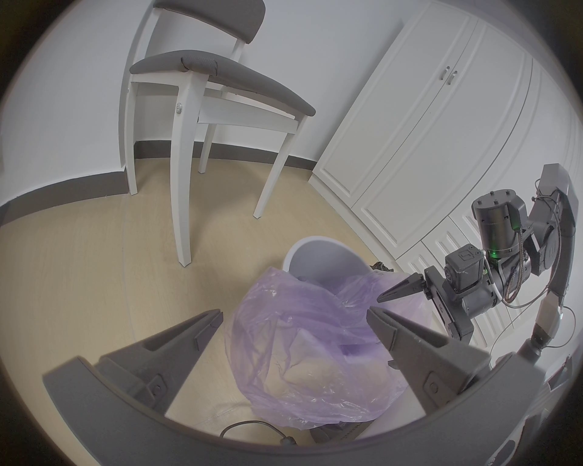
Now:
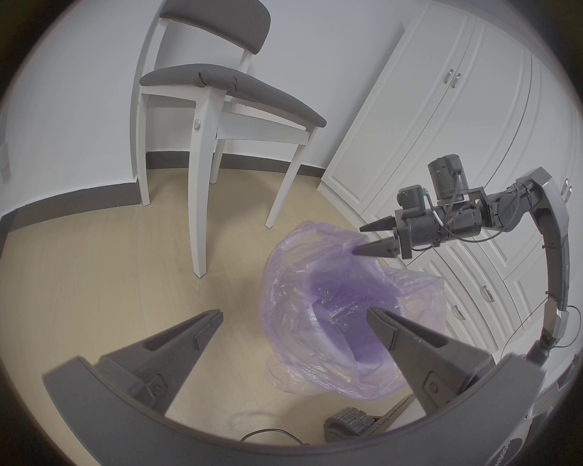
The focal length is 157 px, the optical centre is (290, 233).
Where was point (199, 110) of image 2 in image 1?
[181, 95]
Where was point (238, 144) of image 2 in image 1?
[228, 134]
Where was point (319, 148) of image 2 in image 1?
[311, 141]
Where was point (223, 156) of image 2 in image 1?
[212, 145]
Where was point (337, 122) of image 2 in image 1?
[330, 115]
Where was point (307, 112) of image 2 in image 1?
[294, 99]
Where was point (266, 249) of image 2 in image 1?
[253, 239]
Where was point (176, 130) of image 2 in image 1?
[166, 119]
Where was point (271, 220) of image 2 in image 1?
[259, 210]
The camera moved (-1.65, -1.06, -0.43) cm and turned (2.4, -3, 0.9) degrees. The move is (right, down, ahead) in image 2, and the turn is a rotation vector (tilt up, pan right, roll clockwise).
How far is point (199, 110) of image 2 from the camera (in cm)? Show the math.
Match in image 1: (181, 95)
Lens distortion: too large to triangulate
Depth by eye ≈ 14.6 cm
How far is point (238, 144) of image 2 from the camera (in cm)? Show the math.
Match in image 1: (228, 134)
Lens distortion: too large to triangulate
Depth by eye ≈ 79.3 cm
